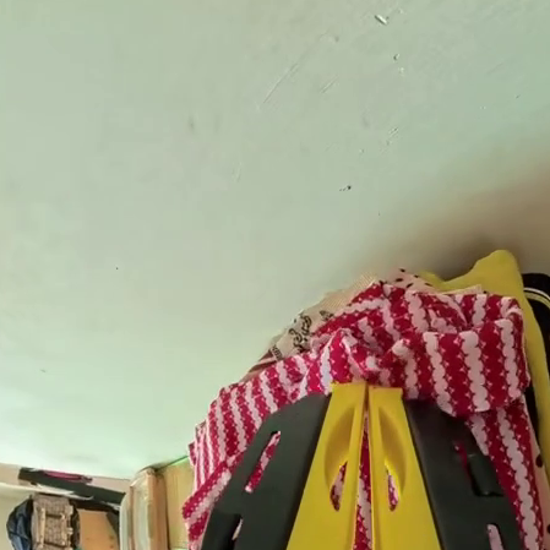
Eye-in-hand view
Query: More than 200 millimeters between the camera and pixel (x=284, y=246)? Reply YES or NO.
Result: YES
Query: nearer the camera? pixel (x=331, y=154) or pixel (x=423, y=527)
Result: pixel (x=423, y=527)
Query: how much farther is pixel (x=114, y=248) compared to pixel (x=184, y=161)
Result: 55 millimeters
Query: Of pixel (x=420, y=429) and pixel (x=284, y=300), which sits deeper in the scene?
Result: pixel (x=284, y=300)
